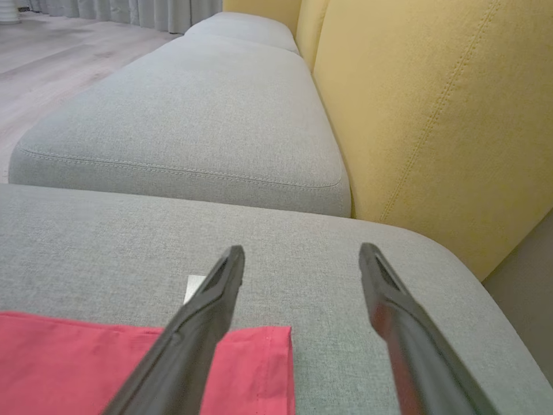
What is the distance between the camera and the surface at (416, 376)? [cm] approx. 5.7 cm
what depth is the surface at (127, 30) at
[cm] approx. 282.4 cm
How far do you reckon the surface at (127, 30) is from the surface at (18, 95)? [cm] approx. 186.7 cm
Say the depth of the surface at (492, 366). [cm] approx. 21.0 cm
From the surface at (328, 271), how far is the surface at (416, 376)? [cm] approx. 20.8 cm
